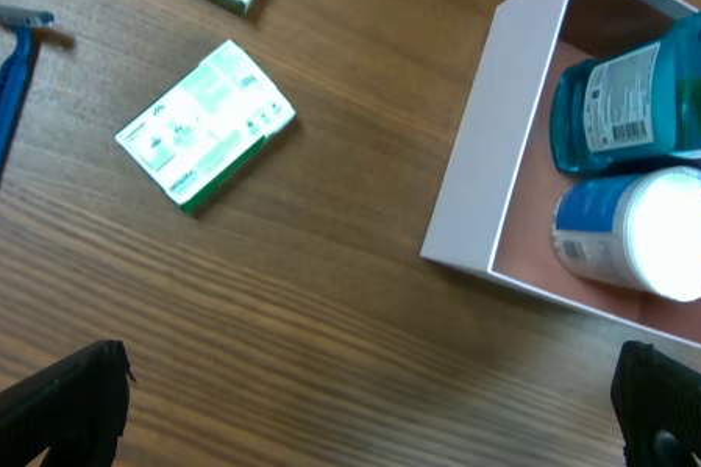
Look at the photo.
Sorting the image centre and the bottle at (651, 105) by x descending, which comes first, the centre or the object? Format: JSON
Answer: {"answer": "the object"}
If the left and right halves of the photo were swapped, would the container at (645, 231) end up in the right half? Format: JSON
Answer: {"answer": "no"}
